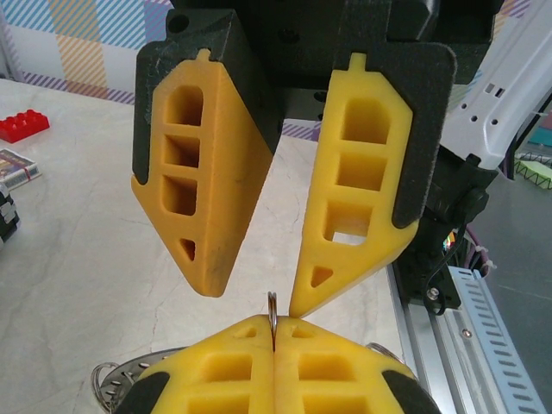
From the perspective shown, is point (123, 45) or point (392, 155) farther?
point (123, 45)

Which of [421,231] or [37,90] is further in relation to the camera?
[37,90]

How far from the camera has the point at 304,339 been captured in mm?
76

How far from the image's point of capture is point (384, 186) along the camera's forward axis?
7.6 centimetres

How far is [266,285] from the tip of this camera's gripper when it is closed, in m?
0.282

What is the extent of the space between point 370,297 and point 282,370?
343 millimetres

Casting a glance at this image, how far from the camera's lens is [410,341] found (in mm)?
348

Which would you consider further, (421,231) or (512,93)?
(421,231)

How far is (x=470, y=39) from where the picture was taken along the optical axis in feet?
0.308

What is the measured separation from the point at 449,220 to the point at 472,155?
7.4 cm

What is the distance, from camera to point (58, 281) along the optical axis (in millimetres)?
331

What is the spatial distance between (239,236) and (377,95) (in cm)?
6.0

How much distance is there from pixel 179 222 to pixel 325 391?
5.4 cm

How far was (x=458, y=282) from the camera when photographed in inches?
16.64

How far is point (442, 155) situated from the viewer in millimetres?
362

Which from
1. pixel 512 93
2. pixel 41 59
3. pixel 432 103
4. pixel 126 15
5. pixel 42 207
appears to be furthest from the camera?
pixel 41 59

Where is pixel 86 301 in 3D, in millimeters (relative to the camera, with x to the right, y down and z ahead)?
(-176, 89, 321)

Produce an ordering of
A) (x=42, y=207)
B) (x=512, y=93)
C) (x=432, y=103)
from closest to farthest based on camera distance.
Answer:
(x=432, y=103)
(x=512, y=93)
(x=42, y=207)

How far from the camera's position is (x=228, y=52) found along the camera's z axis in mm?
86

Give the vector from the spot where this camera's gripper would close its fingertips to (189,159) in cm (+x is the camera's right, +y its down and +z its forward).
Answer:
(-2.4, -4.9, 0.3)

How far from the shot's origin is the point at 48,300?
0.315 metres

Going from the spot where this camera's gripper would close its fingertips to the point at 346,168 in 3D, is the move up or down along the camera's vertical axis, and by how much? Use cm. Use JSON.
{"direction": "up", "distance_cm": 4.5}

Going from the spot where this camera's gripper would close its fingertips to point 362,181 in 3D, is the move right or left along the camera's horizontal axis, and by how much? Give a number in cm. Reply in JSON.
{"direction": "right", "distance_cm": 2.2}

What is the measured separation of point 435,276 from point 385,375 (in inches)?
15.41

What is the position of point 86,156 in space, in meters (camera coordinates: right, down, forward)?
(-0.269, -0.075, 0.490)

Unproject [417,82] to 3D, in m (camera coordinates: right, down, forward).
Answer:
(0.032, -0.027, 0.073)

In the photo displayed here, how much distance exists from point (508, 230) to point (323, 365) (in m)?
0.578
